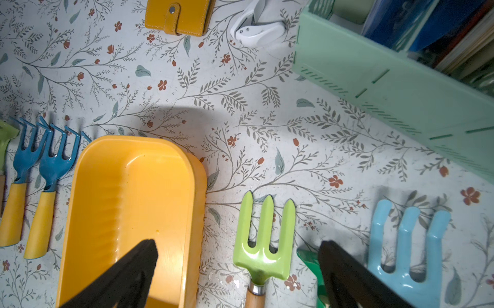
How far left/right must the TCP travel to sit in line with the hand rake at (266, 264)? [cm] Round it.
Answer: right: 3
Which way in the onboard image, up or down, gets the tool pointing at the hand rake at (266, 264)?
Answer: down
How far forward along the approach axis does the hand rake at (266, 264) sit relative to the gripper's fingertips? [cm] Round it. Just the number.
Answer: 7
